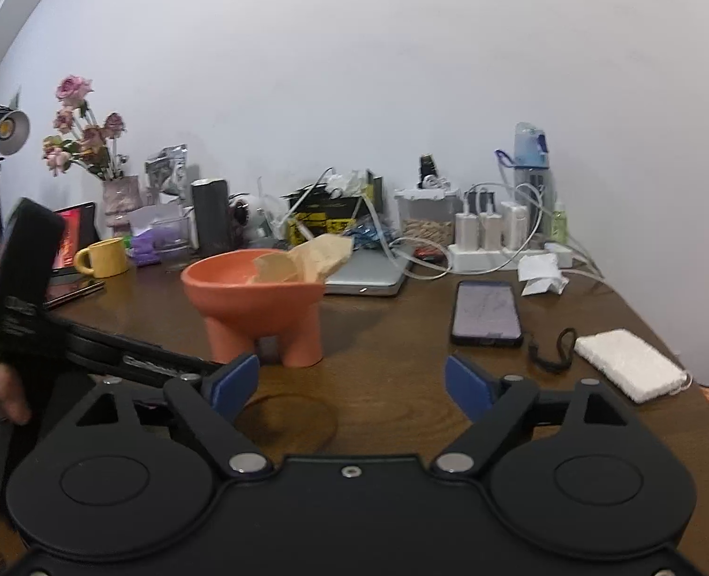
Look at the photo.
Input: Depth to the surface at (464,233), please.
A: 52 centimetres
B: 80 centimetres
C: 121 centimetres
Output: A: 52 centimetres
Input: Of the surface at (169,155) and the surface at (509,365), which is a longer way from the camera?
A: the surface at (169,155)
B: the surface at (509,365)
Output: A: the surface at (169,155)
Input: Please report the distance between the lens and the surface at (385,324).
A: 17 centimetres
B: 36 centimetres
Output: B: 36 centimetres
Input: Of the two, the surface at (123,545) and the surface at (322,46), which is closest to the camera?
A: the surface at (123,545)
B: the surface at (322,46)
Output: A: the surface at (123,545)
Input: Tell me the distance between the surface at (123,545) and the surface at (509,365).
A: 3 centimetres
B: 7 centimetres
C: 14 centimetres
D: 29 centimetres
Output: D: 29 centimetres
